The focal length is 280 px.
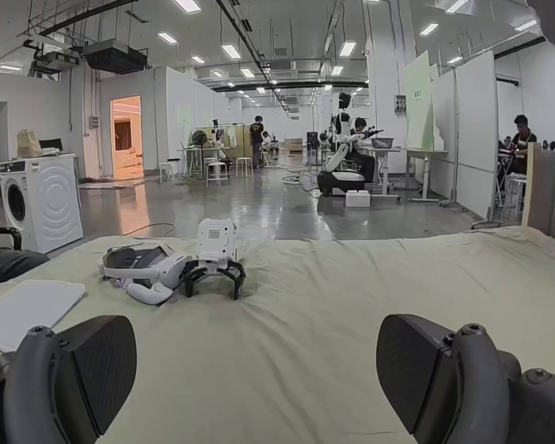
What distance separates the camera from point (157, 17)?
5.058m

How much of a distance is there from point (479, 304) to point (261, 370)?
0.527 metres

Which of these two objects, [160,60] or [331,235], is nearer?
[331,235]

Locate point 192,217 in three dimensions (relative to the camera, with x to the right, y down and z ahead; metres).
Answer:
(-1.028, -0.048, 3.272)

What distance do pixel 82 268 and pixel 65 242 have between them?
1812mm

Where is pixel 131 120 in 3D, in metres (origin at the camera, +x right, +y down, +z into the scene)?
(-3.792, -2.578, 6.235)

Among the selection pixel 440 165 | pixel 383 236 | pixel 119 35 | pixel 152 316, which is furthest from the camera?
pixel 119 35

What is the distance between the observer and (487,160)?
229.9cm

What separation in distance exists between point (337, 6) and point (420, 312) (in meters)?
6.687

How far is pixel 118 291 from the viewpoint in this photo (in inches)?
25.32

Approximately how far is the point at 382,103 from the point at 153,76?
5.503m

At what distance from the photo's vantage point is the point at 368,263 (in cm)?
83.2

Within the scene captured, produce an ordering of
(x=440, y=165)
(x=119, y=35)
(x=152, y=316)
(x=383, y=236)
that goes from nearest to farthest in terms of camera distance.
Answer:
1. (x=152, y=316)
2. (x=383, y=236)
3. (x=440, y=165)
4. (x=119, y=35)

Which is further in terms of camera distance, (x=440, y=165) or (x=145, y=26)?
(x=145, y=26)

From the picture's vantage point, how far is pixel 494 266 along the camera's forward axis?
708 millimetres

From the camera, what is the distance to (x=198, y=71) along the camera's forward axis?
21.648 feet

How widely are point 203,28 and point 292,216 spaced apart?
566.0 centimetres

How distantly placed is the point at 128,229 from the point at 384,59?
5.690 metres

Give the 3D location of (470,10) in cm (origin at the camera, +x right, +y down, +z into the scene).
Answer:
(486.3, -485.4, 430.2)

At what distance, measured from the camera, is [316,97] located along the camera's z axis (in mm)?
6384

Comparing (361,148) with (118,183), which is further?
(118,183)

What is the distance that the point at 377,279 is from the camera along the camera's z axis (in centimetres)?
73.5

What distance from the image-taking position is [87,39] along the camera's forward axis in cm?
467.7
